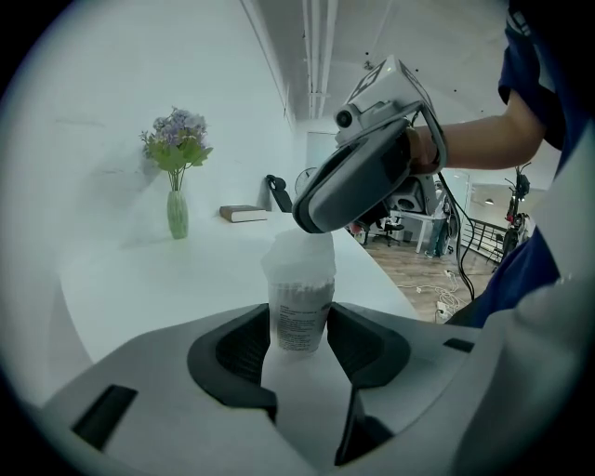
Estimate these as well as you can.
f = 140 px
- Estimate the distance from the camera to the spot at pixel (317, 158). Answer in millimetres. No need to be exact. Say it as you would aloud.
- three thousand one hundred nine millimetres
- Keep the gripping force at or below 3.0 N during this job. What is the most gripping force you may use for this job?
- 3.0 N
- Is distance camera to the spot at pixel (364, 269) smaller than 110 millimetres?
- no
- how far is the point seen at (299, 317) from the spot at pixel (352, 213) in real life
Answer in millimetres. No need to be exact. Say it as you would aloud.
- sixty-eight millimetres
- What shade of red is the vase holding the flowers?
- The vase isn't red; it is light green.
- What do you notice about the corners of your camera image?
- The corners are dark because the wide-angle lens gives a rounded view.
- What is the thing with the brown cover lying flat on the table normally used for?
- Reading
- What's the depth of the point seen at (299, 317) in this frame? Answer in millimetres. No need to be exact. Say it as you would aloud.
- seventy-seven millimetres
